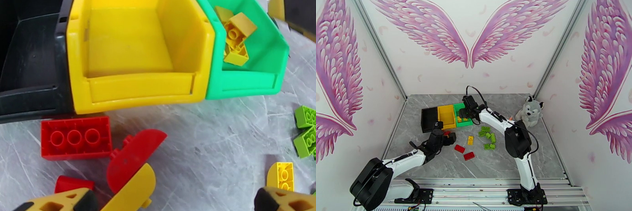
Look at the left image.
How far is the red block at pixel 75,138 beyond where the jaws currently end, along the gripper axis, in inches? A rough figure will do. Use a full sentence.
Looking down the gripper's axis, the fingertips are behind the red block at pixel 75,138 by 2 in.
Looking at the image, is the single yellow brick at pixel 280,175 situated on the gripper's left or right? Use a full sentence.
Relative to my fingers, the single yellow brick at pixel 280,175 is on my right.
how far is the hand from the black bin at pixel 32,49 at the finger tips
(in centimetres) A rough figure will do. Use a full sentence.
The gap from the gripper tips to the black bin at pixel 32,49 is around 23 cm.
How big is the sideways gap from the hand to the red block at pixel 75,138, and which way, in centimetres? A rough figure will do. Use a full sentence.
The horizontal offset in the image from the tool tip to the red block at pixel 75,138 is 9 cm to the left.
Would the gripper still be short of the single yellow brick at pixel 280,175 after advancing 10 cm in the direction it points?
Nope
